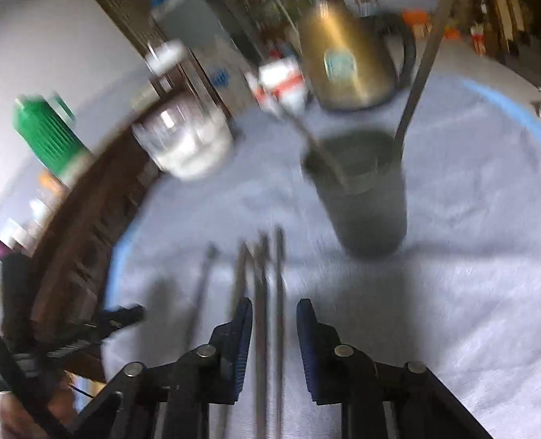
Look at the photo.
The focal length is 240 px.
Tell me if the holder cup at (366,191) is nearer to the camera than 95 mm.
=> No.
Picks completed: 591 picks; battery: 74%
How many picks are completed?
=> 591 picks have been completed.
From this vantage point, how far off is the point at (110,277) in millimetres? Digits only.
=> 462
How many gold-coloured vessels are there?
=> Just one
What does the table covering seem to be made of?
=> It seems to be made of fabric.
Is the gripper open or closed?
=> It's open
